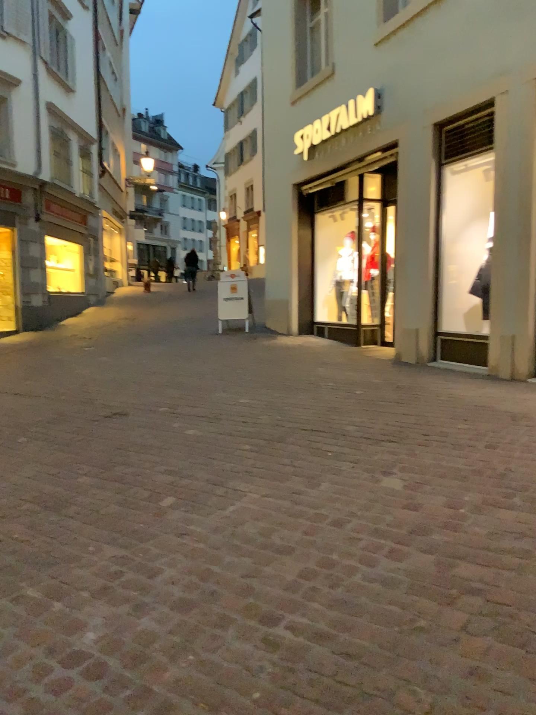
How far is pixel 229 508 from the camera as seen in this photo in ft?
10.1

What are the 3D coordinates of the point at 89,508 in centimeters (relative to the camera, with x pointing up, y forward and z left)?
(-88, 328, 99)

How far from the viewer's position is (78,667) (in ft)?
6.41

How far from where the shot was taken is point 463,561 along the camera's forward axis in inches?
92.8

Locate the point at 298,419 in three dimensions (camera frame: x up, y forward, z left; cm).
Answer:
(-53, 452, -24)

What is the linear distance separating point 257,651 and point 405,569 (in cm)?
71

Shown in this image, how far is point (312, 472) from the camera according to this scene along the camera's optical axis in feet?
11.4

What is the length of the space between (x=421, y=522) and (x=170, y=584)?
116 cm

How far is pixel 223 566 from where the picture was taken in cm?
250

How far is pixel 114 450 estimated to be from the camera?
427 centimetres

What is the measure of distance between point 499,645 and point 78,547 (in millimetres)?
1893

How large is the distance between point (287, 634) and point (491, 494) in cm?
138

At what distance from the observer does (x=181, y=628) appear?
82.9 inches

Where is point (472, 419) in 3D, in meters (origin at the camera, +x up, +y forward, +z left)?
(-0.49, 4.13, -1.44)

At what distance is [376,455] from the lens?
11.9ft

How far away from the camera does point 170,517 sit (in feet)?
10.1

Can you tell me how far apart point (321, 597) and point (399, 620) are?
0.31 meters
